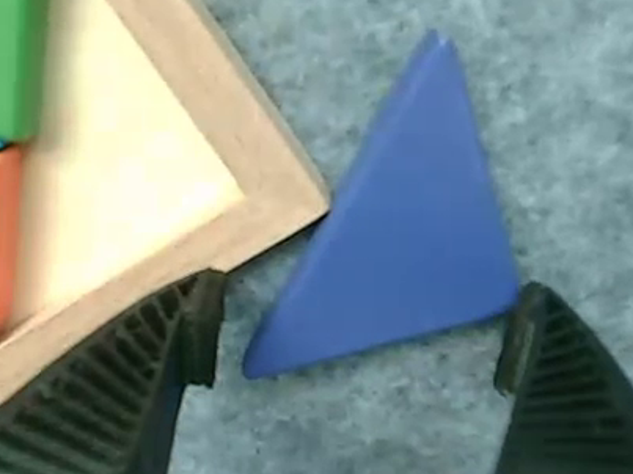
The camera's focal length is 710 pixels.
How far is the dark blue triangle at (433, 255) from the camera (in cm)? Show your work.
Actual size ≈ 3.0 cm
Edge pixels: (334, 201), (513, 300)
Size in pixels = √((513 − 334)² + (300 − 201)²) = 205 px
Depth = focal length × actual size / size in pixels = 710 × 3.0 / 205 = 10.4 cm
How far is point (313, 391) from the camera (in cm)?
11.9
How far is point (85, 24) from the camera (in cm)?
10.2
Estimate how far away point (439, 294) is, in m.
0.105
